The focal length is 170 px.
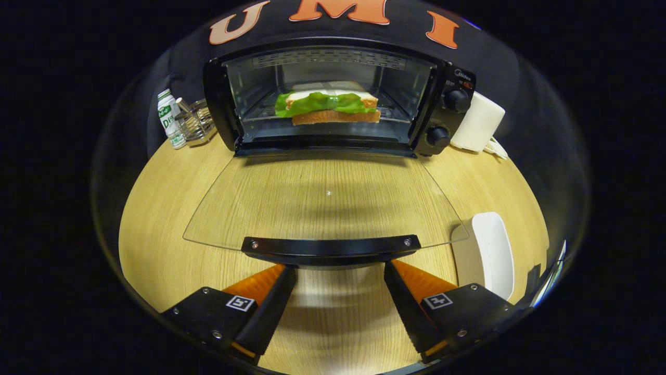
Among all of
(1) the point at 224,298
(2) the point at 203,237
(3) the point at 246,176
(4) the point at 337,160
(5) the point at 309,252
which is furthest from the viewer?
(4) the point at 337,160

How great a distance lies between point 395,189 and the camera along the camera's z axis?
0.208 metres

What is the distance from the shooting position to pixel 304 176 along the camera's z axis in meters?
0.208

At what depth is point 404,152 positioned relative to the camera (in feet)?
0.717

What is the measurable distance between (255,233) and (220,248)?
0.046m

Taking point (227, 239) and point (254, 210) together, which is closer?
point (227, 239)

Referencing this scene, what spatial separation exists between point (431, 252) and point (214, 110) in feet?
1.029

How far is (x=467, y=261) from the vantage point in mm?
126

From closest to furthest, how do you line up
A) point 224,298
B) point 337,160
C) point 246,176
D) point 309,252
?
1. point 224,298
2. point 309,252
3. point 246,176
4. point 337,160

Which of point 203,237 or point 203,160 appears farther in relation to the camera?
point 203,160

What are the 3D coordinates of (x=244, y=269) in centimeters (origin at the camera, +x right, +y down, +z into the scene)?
(-8.9, 8.1, 12.9)

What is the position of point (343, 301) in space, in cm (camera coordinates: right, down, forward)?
(0.5, 10.7, 12.0)

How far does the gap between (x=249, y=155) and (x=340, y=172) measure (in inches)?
4.87

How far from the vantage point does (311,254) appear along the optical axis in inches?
3.96

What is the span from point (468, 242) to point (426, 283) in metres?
0.088

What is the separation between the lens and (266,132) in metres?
0.204

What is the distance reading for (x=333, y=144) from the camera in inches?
8.27

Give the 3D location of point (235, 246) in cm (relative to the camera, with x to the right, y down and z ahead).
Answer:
(-10.2, 5.9, 14.2)

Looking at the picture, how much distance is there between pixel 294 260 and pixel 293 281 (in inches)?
1.52

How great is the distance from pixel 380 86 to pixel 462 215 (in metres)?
0.339

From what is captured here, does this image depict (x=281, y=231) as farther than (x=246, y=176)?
No

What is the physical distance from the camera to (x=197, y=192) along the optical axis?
17.9 cm

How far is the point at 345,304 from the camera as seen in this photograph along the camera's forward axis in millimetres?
118
